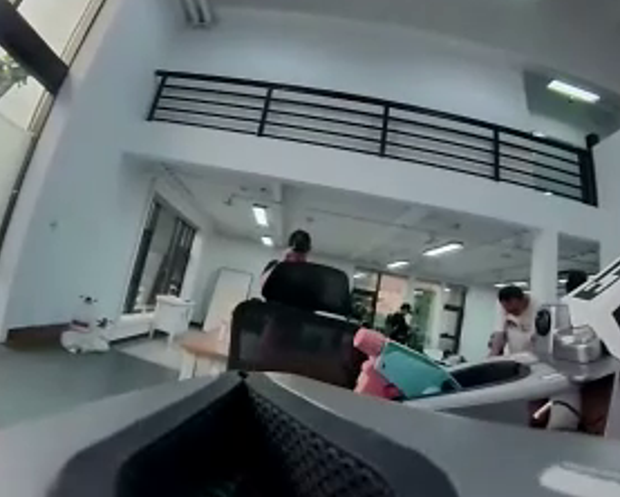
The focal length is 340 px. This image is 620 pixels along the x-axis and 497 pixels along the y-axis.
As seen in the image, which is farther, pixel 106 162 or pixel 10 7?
pixel 106 162

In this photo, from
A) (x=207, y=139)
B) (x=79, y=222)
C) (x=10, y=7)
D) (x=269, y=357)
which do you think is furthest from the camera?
(x=207, y=139)

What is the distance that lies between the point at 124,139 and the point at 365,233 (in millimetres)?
4049

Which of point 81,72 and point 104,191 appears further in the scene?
point 104,191

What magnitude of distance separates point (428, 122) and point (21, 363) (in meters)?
4.923

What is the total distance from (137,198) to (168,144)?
103.2cm

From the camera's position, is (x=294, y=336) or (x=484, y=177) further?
(x=484, y=177)

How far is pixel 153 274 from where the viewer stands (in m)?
5.915

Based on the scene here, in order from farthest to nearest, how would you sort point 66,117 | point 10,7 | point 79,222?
point 79,222 > point 66,117 > point 10,7

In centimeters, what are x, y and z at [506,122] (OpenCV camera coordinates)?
(273.1, -163.8, 425.0)

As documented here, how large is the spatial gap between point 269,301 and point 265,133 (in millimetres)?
3100

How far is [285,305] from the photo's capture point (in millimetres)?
1269

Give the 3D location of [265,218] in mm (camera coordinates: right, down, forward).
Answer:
(-758, -515, 5767)

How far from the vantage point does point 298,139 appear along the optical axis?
3963 millimetres

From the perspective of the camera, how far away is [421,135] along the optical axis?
4.058 m

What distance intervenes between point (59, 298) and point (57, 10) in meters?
2.936

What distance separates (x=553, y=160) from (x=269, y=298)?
15.615ft

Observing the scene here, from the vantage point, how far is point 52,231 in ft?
8.622

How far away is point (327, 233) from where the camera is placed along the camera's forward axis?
246.65 inches

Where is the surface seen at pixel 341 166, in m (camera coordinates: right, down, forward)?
(0.376, -0.937, 3.879)

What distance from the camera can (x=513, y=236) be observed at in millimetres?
4817

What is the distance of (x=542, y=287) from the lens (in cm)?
387.0

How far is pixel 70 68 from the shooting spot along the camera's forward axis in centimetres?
251.3
